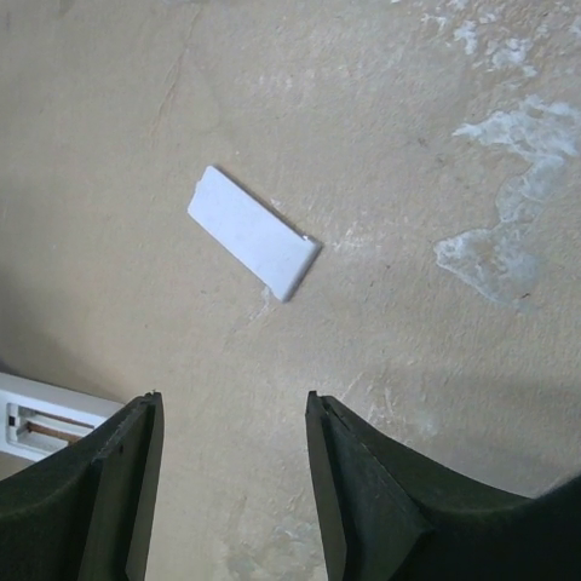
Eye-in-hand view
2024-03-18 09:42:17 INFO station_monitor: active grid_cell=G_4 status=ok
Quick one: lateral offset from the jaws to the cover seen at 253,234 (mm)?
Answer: right by 7
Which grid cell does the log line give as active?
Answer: G_4
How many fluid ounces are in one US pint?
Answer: There are 16 US fluid ounces in one US pint.
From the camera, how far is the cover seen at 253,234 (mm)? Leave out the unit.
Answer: 209
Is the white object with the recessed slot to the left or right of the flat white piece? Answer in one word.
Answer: Left
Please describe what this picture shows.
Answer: A flat white piece lies on a worn beige surface, with two dark gripper fingers at the bottom and part of a white object with a recess at the left edge.
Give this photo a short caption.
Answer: Flat white piece on worn beige surface
